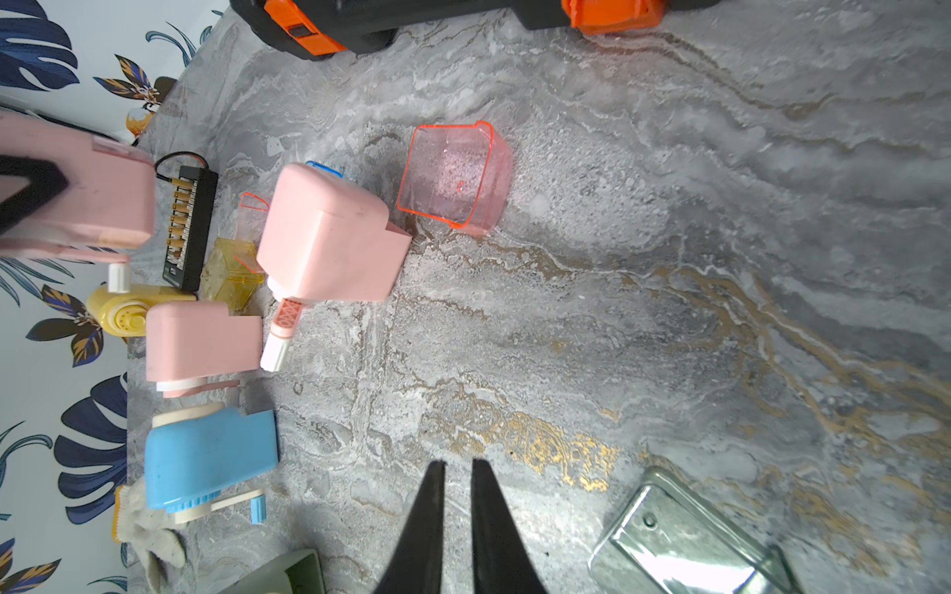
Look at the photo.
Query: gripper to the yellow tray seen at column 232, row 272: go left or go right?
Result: Left.
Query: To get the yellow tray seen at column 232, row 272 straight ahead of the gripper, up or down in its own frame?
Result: Down.
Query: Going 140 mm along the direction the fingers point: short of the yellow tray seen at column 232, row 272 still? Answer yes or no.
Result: Yes.
